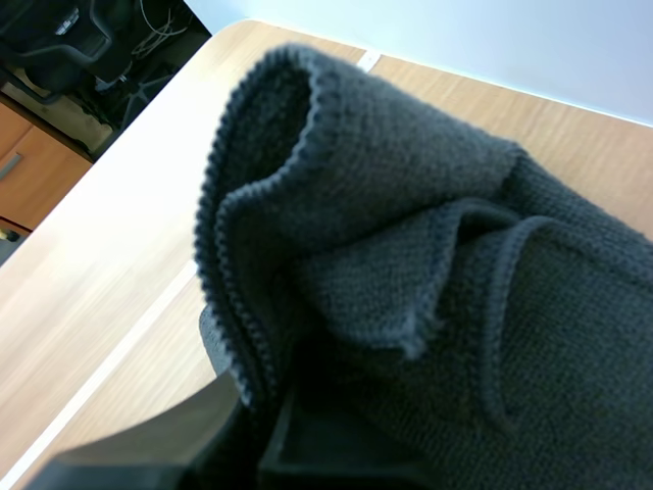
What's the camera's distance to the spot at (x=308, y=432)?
6.2 cm
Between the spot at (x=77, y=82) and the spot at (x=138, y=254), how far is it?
165.0 cm
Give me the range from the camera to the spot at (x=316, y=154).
6.2 cm
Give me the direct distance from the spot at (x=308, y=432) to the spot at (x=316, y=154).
4.4 cm
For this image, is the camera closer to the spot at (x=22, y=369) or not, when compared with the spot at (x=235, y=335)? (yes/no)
No
